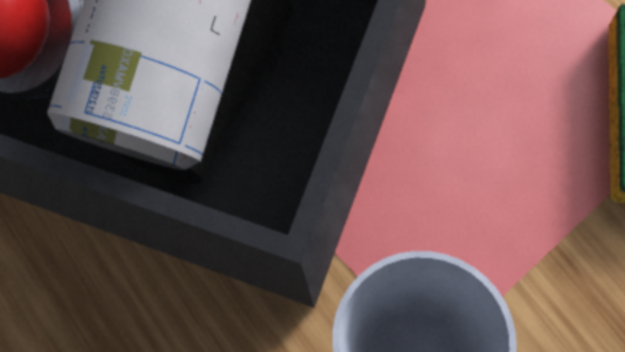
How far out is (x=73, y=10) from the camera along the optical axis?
48.1cm

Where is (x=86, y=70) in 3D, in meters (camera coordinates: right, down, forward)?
(-0.102, -0.048, 0.400)

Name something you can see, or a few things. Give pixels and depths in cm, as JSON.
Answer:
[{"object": "cup", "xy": [424, 342], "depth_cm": 49.7}, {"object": "jar", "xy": [161, 18], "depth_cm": 39.8}]

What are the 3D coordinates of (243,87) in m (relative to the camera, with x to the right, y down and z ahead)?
(-0.038, -0.049, 0.498)

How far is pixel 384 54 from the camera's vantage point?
0.438m

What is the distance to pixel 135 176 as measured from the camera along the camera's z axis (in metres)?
0.536

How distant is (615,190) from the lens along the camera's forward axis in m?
0.509

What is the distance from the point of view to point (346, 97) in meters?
0.418

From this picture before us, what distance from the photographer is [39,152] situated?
0.418m

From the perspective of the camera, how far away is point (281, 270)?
0.430 m

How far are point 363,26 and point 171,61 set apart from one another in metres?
0.189

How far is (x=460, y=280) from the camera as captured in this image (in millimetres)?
435
